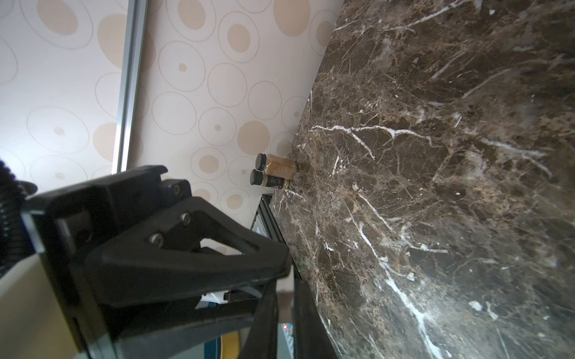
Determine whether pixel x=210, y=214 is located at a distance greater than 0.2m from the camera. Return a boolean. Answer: False
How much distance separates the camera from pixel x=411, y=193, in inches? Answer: It's 10.7in away.
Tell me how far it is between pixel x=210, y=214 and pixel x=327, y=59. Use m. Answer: approx 0.518m
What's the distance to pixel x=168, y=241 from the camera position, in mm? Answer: 102mm from the camera.
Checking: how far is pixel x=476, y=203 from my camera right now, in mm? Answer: About 211mm from the camera.
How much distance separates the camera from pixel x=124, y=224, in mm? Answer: That's 105mm.
